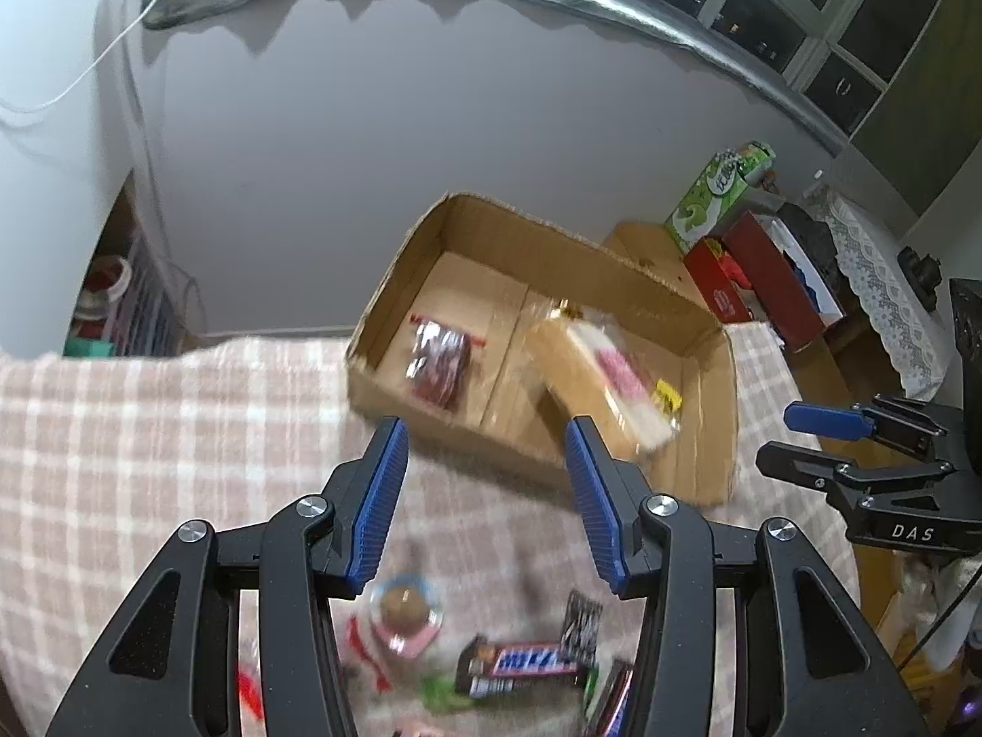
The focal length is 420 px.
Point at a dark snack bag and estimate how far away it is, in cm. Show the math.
Location: (438, 362)
Opposite edges: (412, 357), (466, 373)
Apparent size = √((466 − 412)² + (373 − 357)²) = 56 px
Physical size ≈ 3.4 cm
Distance = focal length × physical size ÷ apparent size = 420 × 3.4 ÷ 56 = 25.5 cm
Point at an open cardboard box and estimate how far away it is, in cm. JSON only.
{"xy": [638, 281], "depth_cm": 31.9}
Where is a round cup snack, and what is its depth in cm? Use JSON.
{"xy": [404, 610], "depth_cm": 18.1}
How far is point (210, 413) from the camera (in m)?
0.217
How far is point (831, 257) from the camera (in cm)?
85.3
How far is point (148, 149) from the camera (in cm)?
44.2
